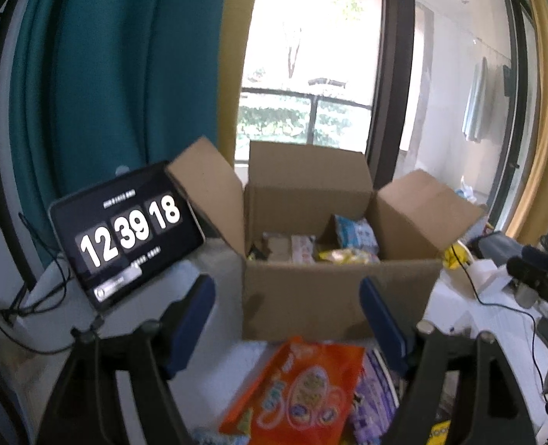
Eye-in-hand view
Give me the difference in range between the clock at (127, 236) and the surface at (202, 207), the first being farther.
about 0.10 m
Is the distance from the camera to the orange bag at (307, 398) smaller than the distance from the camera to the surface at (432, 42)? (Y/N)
Y
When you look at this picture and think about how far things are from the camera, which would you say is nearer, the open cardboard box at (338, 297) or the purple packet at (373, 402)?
the purple packet
